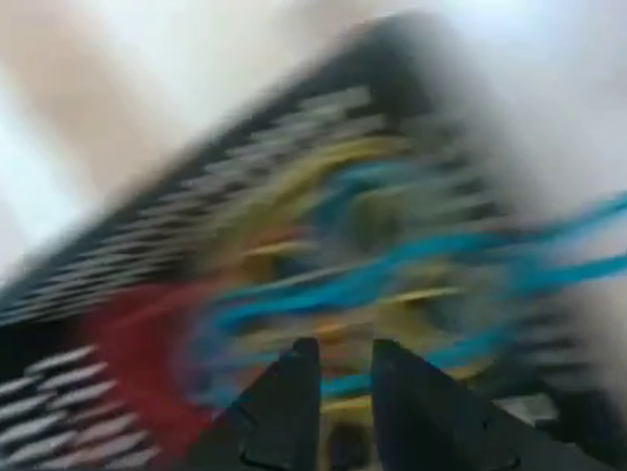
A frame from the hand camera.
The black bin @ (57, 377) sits 11.6 cm from the gripper's fingertips.
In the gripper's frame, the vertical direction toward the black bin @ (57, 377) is down.
